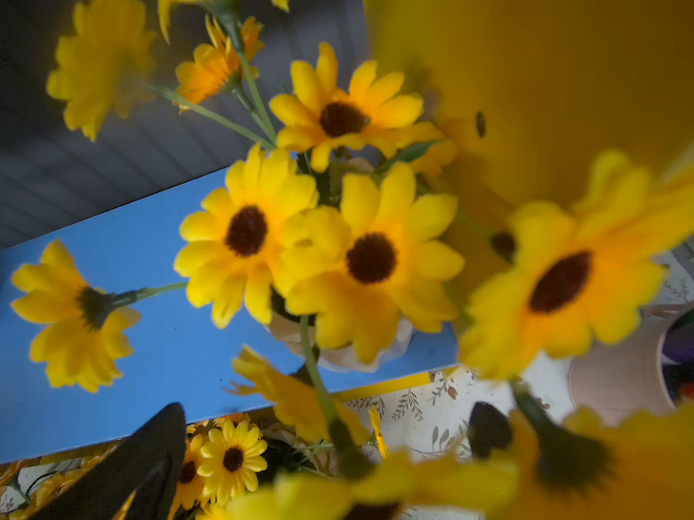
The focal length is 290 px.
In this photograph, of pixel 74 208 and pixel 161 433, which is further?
pixel 74 208

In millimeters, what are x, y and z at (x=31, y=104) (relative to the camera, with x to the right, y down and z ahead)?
(-382, -176, 328)

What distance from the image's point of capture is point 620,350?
0.204 meters

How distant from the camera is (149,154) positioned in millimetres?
415

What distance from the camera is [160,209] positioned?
0.895ft

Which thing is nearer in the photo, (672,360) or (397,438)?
(672,360)

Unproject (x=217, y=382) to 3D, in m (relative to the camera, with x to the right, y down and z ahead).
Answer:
(-0.088, 0.077, 0.194)

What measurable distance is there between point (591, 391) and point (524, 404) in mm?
233

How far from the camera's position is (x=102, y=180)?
1.428ft

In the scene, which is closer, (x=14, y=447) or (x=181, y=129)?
(x=14, y=447)

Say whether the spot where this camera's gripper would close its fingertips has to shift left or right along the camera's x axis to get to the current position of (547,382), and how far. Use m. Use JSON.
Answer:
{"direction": "right", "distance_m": 0.187}

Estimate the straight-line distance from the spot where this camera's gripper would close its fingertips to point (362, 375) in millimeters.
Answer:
85

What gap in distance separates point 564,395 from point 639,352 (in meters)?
0.104

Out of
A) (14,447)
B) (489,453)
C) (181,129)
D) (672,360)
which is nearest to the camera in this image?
(489,453)

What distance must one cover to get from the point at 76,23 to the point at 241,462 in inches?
7.91

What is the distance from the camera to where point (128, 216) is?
0.279m

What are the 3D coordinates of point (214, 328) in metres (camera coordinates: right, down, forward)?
(-0.098, 0.047, 0.211)

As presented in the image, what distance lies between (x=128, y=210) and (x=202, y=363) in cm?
18.4

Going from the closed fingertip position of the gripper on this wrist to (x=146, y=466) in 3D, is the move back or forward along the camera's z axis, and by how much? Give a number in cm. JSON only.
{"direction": "back", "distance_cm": 2.1}

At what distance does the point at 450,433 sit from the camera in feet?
0.914

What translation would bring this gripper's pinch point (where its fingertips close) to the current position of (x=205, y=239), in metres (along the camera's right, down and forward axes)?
(-0.051, -0.056, 0.015)

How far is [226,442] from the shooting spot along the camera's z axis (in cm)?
17.3

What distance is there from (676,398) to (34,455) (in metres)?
0.413

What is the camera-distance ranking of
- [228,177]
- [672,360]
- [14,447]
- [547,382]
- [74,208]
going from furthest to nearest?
[74,208] > [547,382] > [14,447] > [672,360] > [228,177]

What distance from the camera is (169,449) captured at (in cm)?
8.4

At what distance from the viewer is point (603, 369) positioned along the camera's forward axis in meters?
0.225
